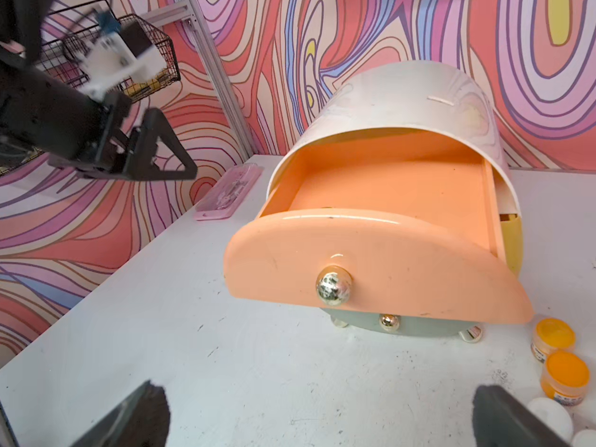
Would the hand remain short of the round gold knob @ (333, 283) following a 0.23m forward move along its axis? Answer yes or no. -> No.
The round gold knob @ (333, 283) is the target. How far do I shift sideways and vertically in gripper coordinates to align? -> Right: 0.003m and down: 0.030m.
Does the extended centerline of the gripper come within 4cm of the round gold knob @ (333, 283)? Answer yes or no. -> Yes.
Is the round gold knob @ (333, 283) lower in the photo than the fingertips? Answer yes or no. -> No.
